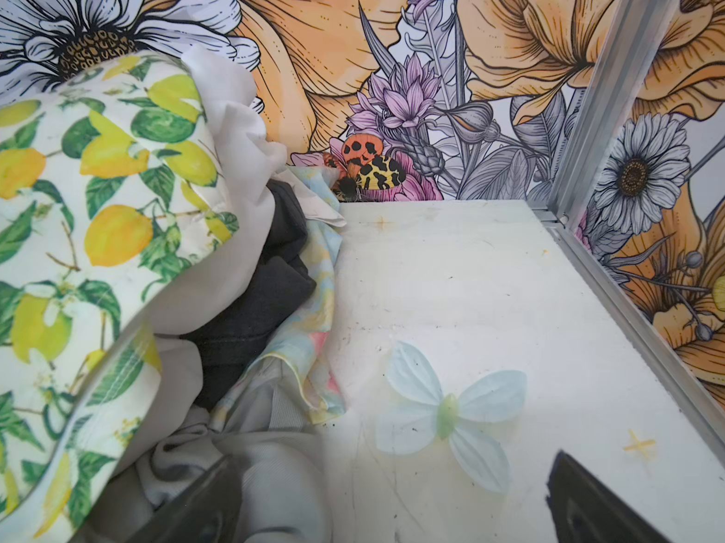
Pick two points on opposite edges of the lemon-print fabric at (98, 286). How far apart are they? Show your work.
True size ~ 18.0 cm
Endpoints: (98, 65), (98, 495)
Apparent size = 495 - 65 = 430 px
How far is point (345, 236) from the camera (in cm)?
36.0
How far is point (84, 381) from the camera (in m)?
0.10
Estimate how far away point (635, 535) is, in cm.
6.1
